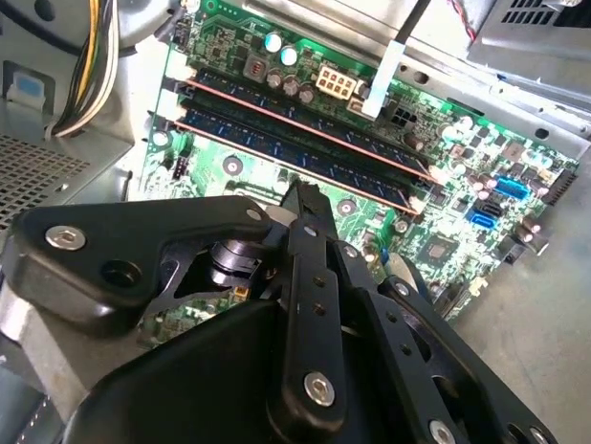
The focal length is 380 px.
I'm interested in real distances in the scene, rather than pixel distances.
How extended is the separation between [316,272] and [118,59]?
0.581 feet

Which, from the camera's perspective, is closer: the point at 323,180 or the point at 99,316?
the point at 99,316

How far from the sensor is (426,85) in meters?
0.21

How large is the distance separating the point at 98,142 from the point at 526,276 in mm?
273

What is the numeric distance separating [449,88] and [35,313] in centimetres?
22.1

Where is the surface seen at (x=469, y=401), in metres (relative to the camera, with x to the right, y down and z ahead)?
(0.040, 0.042, 0.088)

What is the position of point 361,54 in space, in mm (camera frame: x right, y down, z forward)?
(36, -90, 203)

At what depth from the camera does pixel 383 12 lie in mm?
200

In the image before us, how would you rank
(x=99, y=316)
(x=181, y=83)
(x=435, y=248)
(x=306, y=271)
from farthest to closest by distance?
(x=435, y=248), (x=181, y=83), (x=306, y=271), (x=99, y=316)

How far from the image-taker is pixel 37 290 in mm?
64

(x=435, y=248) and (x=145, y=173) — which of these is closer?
(x=145, y=173)

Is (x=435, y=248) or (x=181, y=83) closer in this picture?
(x=181, y=83)

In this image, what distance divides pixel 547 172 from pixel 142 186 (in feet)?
0.81

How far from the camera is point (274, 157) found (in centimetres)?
19.2

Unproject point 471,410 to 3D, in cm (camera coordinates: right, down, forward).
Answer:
(4.0, 4.3, 8.6)

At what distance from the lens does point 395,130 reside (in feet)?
0.70

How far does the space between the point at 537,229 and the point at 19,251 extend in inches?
10.34

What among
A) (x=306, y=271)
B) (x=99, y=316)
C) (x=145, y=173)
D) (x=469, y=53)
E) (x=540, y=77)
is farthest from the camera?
(x=145, y=173)

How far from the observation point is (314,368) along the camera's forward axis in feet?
0.22

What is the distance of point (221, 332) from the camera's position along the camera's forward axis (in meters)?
0.07

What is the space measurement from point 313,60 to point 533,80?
10.0cm

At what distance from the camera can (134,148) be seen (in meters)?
0.23

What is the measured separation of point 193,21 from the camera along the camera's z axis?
18.7 centimetres
